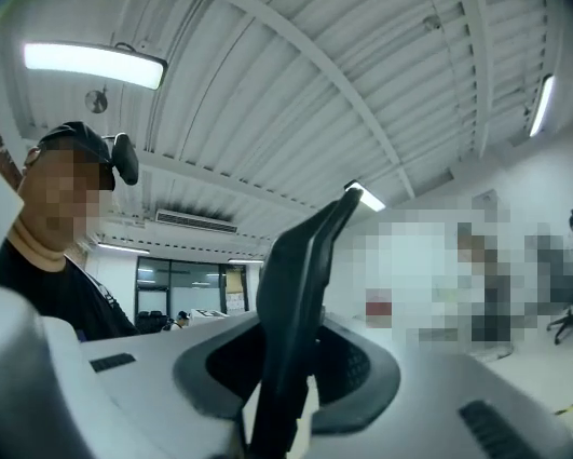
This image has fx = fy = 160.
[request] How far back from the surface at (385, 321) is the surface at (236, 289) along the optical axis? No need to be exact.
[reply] 2.6 m
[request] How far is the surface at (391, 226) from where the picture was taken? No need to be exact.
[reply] 3.1 m
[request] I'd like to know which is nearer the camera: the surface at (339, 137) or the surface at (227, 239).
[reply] the surface at (339, 137)
